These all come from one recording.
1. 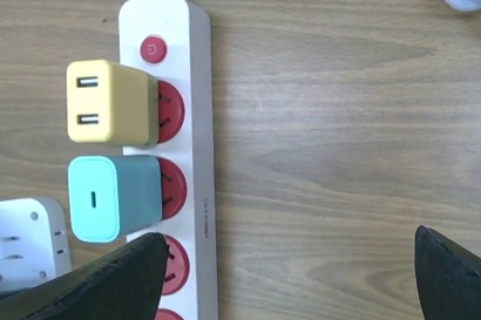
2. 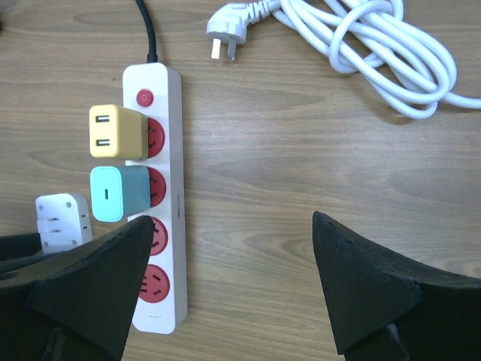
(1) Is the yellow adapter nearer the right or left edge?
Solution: left
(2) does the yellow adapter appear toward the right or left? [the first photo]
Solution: left
